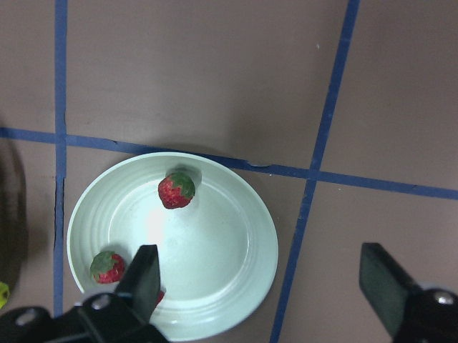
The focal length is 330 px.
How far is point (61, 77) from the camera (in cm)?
29.2
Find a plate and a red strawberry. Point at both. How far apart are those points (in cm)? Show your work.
Plate: pixel (217, 242), depth ≈ 32.8 cm
Red strawberry: pixel (177, 189), depth ≈ 28.7 cm
Difference in the image plane ≈ 6.4 cm
Depth difference = 32.8 − 28.7 = 4.1 cm
Distance = √(difference in the image plane² + depth difference²) = √(6.4² + 4.1²) = 7.6 cm
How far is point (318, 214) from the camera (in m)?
0.327
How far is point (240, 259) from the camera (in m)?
0.332
